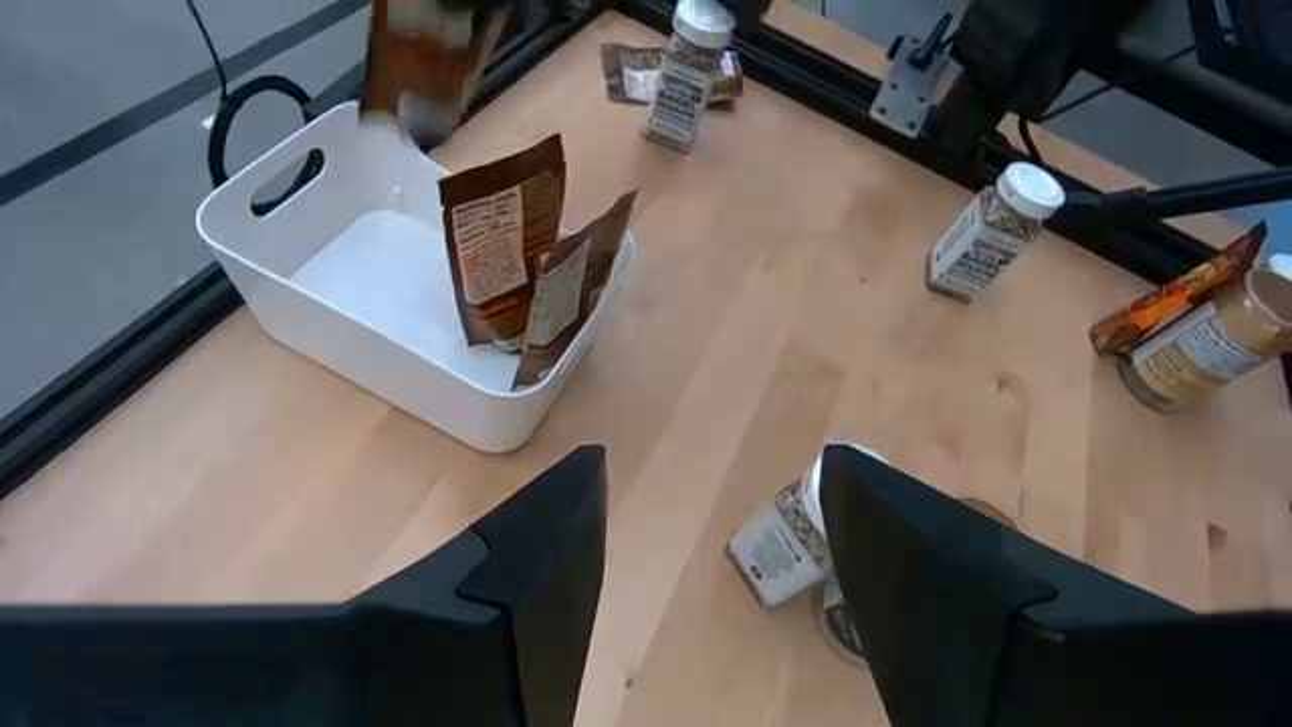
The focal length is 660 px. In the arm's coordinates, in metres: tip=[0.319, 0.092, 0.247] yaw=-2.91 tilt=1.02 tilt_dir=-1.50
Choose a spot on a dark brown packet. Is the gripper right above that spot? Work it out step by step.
Dark brown packet: at (499, 198)
Where the gripper would land: (544, 725)
Error right in the image ≈ -0.055 m
Error up in the image ≈ 0.205 m
Image right, in the arm's axes = (cos(yaw), sin(yaw)) = (cos(-2.91), sin(-2.91)) = (-0.973, -0.230)
Image up, in the arm's axes = (-sin(yaw), cos(yaw)) = (0.230, -0.973)
Move = error right × image right + error up × image up = -0.055 × (-0.973, -0.230) + 0.205 × (0.230, -0.973) = (0.101, -0.187) m
New position = tip + move = (0.319, 0.092) + (0.101, -0.187) = (0.420, -0.095) m
Distance to move = √(0.101² + (-0.187)²) = 0.213 m
Lined up (within 0.02 m)? 0.213 ≥ 0.02, so no
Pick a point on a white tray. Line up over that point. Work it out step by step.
White tray: at (334, 263)
Where the gripper would land: (544, 725)
Error right in the image ≈ -0.157 m
Error up in the image ≈ 0.249 m
Image right, in the arm's axes = (cos(yaw), sin(yaw)) = (cos(-2.91), sin(-2.91)) = (-0.973, -0.230)
Image up, in the arm's axes = (-sin(yaw), cos(yaw)) = (0.230, -0.973)
Move = error right × image right + error up × image up = -0.157 × (-0.973, -0.230) + 0.249 × (0.230, -0.973) = (0.210, -0.206) m
New position = tip + move = (0.319, 0.092) + (0.210, -0.206) = (0.529, -0.114) m
Distance to move = √(0.210² + (-0.206)²) = 0.294 m
Lined up already (within 0.02 m)? 0.294 ≥ 0.02, so no
